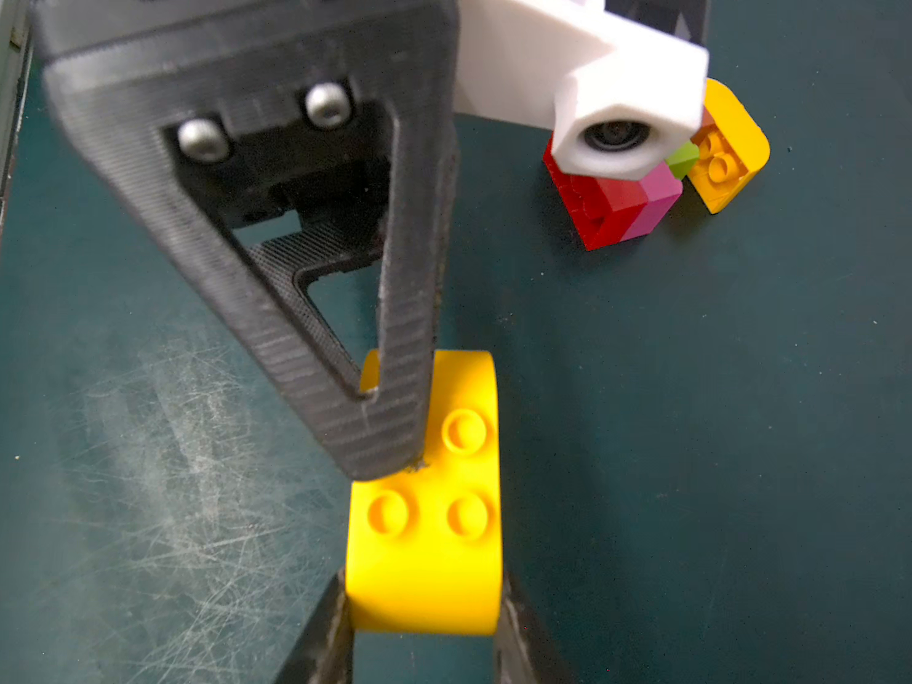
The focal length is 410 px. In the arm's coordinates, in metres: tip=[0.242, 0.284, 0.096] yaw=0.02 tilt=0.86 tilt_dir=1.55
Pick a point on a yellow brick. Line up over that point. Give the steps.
Yellow brick: pixel (427, 545)
Where the gripper would land: (411, 600)
Offset right in the image ≈ 0.002 m
Offset up in the image ≈ 0.011 m
Image right, in the arm's axes = (cos(yaw), sin(yaw)) = (cos(0.02), sin(0.02)) = (1.000, 0.020)
Image up, in the arm's axes = (-sin(yaw), cos(yaw)) = (-0.020, 1.000)
Move = offset right × image right + offset up × image up = 0.002 × (1.000, 0.020) + 0.011 × (-0.020, 1.000) = (0.002, 0.011) m
Goal = tip + move = (0.242, 0.284) + (0.002, 0.011) = (0.244, 0.295) m
Length of the move = √(0.002² + 0.011²) = 0.011 m
Already lined up (within 0.02 m)? 0.011 < 0.02, so yes
